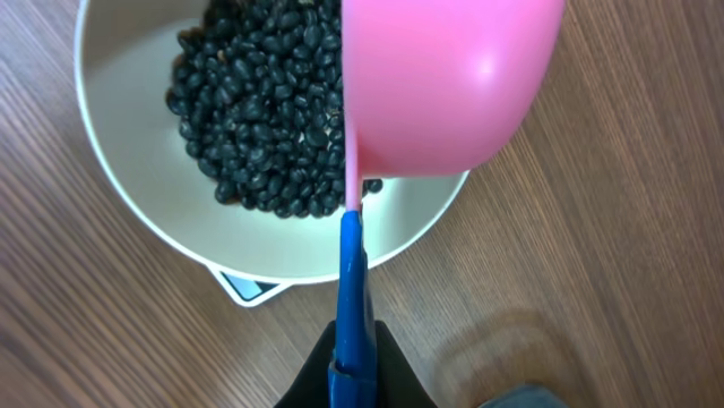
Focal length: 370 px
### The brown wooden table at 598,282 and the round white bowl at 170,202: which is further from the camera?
the brown wooden table

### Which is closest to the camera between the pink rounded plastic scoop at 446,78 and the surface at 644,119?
the pink rounded plastic scoop at 446,78

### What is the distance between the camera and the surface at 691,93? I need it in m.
0.267 metres

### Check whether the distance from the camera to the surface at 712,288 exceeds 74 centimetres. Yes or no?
no

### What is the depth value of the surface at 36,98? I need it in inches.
9.5 inches

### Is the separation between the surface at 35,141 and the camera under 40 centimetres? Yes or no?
yes

